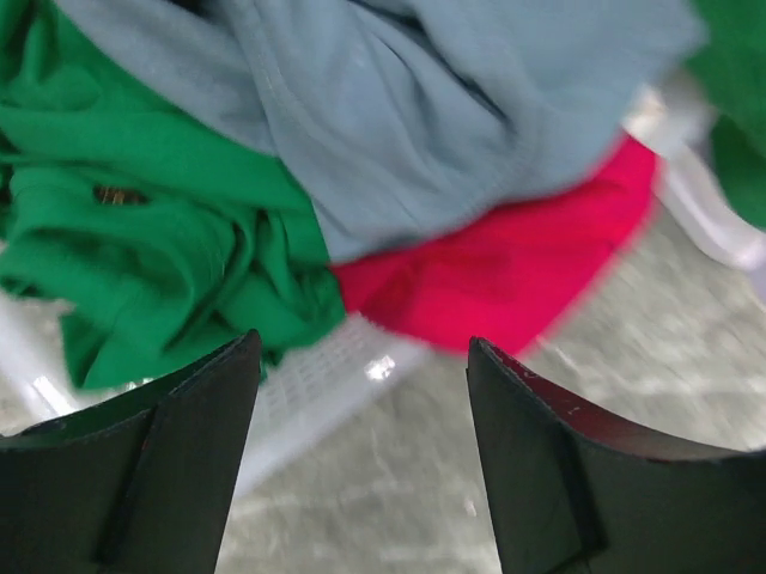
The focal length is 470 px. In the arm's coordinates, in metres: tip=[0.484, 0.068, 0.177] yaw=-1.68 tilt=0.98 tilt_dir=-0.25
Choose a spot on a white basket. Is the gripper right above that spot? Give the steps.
White basket: pixel (323, 383)
Where the gripper would land: (337, 339)
Gap right in the image ≈ -0.008 m
Gap up in the image ≈ -0.019 m
Image right, in the arm's axes = (cos(yaw), sin(yaw)) = (cos(-1.68), sin(-1.68)) = (-0.109, -0.994)
Image up, in the arm's axes = (-sin(yaw), cos(yaw)) = (0.994, -0.109)
Move = gap right × image right + gap up × image up = -0.008 × (-0.109, -0.994) + (-0.019) × (0.994, -0.109) = (-0.018, 0.010) m
New position = tip + move = (0.484, 0.068) + (-0.018, 0.010) = (0.466, 0.078) m
Length of the move = √((-0.018)² + 0.010²) = 0.021 m
Lined up (within 0.02 m)? 0.021 ≥ 0.02, so no
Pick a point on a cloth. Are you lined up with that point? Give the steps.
Cloth: pixel (498, 280)
Where the gripper would land: (337, 339)
Gap right in the image ≈ 0.063 m
Gap up in the image ≈ 0.026 m
Image right, in the arm's axes = (cos(yaw), sin(yaw)) = (cos(-1.68), sin(-1.68)) = (-0.109, -0.994)
Image up, in the arm's axes = (-sin(yaw), cos(yaw)) = (0.994, -0.109)
Move = gap right × image right + gap up × image up = 0.063 × (-0.109, -0.994) + 0.026 × (0.994, -0.109) = (0.019, -0.065) m
New position = tip + move = (0.484, 0.068) + (0.019, -0.065) = (0.503, 0.003) m
Length of the move = √(0.019² + (-0.065)²) = 0.068 m
Lined up (within 0.02 m)? 0.068 ≥ 0.02, so no
